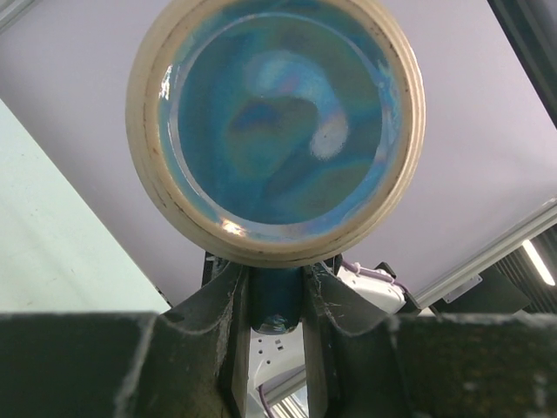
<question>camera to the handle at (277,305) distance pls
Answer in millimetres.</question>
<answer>In camera coordinates, the handle at (277,305) has a depth of 86 millimetres.</answer>
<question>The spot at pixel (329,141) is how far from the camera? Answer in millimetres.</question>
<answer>The depth of the spot at pixel (329,141) is 100 millimetres.</answer>
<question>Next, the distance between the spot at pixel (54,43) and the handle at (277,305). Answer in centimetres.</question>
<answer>The segment joining the spot at pixel (54,43) and the handle at (277,305) has a length of 87.0 centimetres.</answer>
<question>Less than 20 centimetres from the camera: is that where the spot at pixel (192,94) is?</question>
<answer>Yes</answer>
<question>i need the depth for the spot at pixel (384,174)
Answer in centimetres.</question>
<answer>The depth of the spot at pixel (384,174) is 10.0 centimetres.</answer>
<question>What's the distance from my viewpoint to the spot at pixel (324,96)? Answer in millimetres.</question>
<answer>The spot at pixel (324,96) is at a depth of 97 millimetres.</answer>
